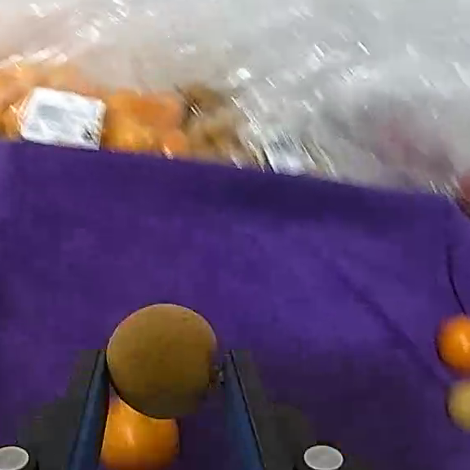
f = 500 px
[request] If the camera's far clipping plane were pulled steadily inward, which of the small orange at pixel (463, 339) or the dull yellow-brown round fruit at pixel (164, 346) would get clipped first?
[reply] the small orange
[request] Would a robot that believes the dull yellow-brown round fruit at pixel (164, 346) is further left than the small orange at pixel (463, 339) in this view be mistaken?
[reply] no
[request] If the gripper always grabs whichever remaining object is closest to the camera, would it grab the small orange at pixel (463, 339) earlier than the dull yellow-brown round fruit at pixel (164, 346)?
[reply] no
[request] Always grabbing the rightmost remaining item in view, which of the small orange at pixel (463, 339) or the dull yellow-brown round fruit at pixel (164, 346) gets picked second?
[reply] the dull yellow-brown round fruit
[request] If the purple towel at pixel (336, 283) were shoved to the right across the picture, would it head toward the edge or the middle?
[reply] the edge
